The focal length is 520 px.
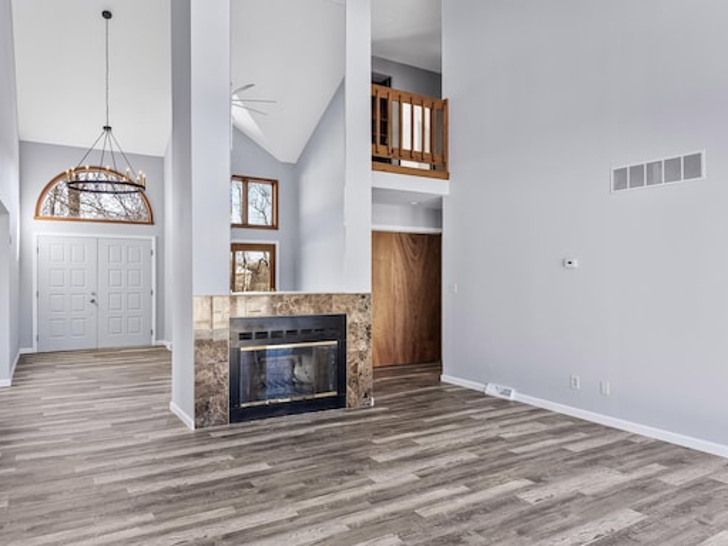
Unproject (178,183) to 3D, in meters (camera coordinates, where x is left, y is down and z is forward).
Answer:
(1.82, -0.88, 5.14)

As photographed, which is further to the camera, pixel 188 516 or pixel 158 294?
pixel 158 294

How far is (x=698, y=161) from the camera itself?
3.97 metres

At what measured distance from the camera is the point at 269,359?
4977 mm

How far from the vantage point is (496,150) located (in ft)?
19.2

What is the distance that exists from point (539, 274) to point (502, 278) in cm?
52

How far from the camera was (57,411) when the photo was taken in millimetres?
5247

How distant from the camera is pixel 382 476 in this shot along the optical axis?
11.3 feet

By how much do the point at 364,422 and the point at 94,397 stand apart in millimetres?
3218

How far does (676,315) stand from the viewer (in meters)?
4.11

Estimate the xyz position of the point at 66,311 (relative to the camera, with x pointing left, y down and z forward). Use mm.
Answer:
(5462, 710, 9626)

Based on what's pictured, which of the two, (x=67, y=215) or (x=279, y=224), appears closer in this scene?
(x=279, y=224)

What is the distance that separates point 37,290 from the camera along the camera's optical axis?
941 centimetres

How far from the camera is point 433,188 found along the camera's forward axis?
646 cm

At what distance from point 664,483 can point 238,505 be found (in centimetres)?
271

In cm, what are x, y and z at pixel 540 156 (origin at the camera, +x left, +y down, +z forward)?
(-183, -121, 531)

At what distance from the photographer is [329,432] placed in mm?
4484

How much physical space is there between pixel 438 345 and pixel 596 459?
4346 millimetres

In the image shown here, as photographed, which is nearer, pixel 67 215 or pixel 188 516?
pixel 188 516

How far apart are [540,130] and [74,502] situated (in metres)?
5.06

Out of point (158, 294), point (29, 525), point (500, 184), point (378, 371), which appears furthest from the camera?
point (158, 294)

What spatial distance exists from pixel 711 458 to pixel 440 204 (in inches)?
182

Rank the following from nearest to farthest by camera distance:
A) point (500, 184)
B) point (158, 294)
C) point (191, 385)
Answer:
point (191, 385) < point (500, 184) < point (158, 294)
